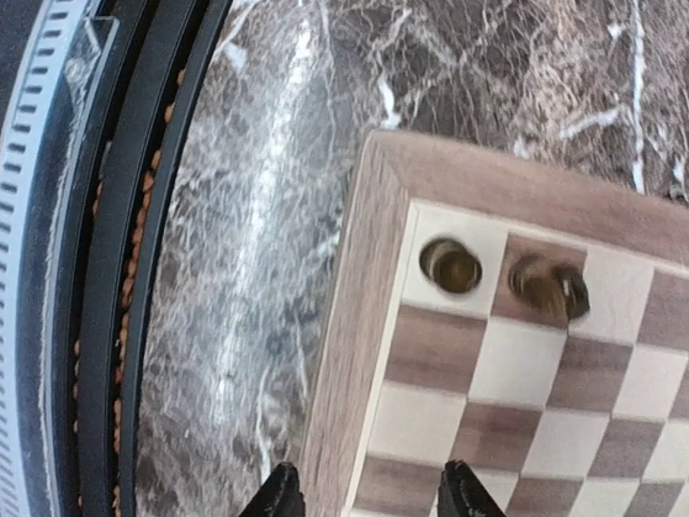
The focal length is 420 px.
- Which way is the board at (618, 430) from the fingertips, left or right, and how far (cm)?
- 9.9 centimeters right
- In gripper-forward terms, how far away is the board from the tips (cm)?
- Roughly 3.7 centimeters
